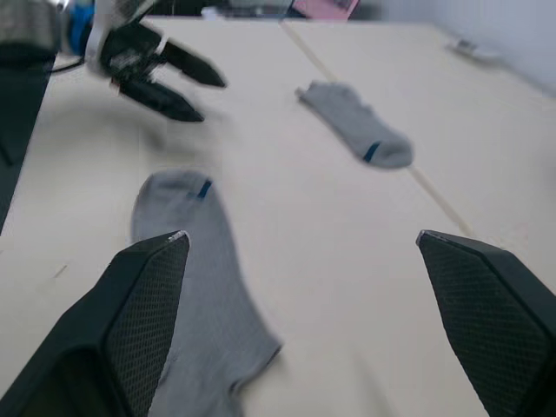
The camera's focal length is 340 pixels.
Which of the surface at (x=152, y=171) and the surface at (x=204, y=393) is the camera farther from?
the surface at (x=152, y=171)
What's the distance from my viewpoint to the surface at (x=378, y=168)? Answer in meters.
0.402 m
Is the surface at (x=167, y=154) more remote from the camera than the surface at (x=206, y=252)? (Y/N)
Y
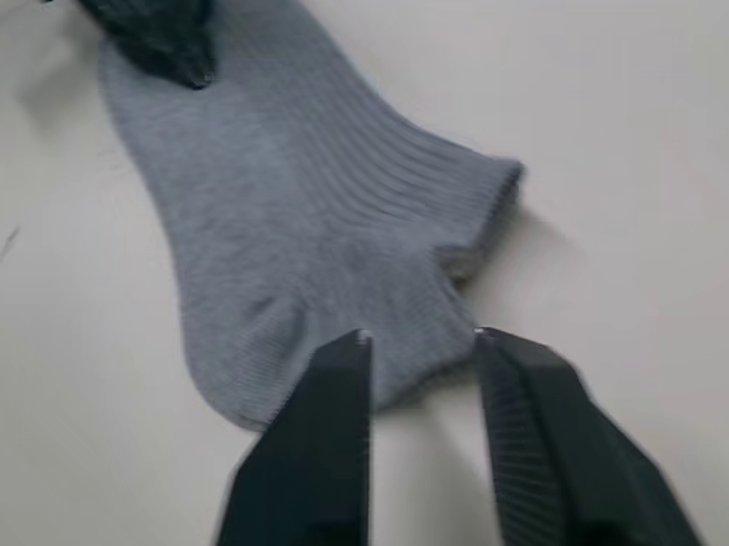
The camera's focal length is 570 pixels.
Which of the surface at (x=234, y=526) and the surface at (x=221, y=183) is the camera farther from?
the surface at (x=221, y=183)
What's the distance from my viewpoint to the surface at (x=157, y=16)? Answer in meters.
0.219 m
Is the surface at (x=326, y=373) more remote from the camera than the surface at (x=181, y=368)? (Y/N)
N
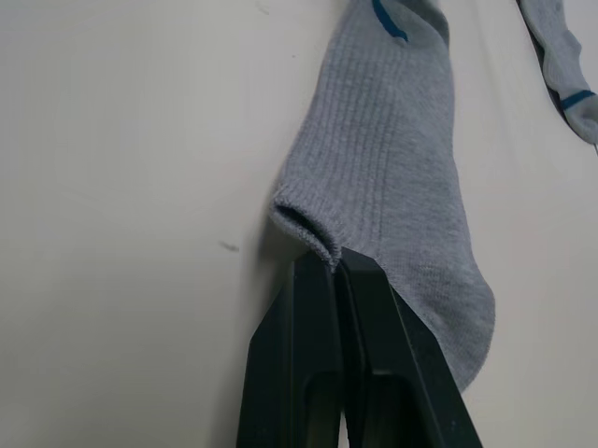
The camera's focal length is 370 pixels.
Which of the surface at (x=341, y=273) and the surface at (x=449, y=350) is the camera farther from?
the surface at (x=449, y=350)
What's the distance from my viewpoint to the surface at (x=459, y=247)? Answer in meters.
0.124 m
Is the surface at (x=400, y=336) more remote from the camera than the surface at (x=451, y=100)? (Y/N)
N
